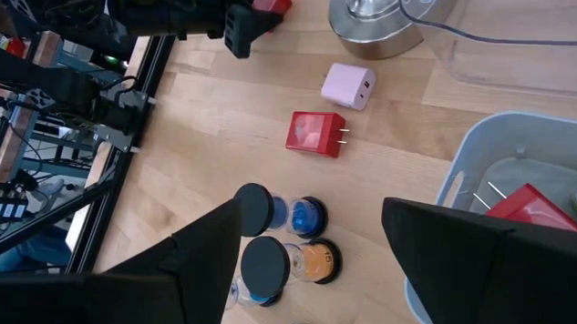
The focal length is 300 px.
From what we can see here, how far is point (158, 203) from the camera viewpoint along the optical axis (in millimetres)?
521

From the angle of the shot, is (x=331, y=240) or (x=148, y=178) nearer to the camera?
(x=331, y=240)

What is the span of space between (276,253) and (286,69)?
26.5 centimetres

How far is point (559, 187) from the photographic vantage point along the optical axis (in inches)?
8.26

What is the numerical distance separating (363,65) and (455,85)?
10.2cm

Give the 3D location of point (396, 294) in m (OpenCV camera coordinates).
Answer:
(0.096, 0.118, 0.260)

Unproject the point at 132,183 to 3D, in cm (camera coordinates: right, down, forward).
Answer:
(-31.3, 4.3, 59.1)

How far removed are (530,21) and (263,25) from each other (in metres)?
0.295

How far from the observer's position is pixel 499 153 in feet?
0.722

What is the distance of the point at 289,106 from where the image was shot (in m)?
0.385

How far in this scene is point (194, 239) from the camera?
7.1 centimetres

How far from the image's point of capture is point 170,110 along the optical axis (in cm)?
56.4

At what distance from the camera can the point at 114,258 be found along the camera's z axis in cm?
57.1

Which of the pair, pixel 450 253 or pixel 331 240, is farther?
pixel 331 240

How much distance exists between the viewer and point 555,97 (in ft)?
0.734

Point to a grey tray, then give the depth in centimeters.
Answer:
(472, 185), 23.1 centimeters

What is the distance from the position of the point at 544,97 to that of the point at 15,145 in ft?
6.537
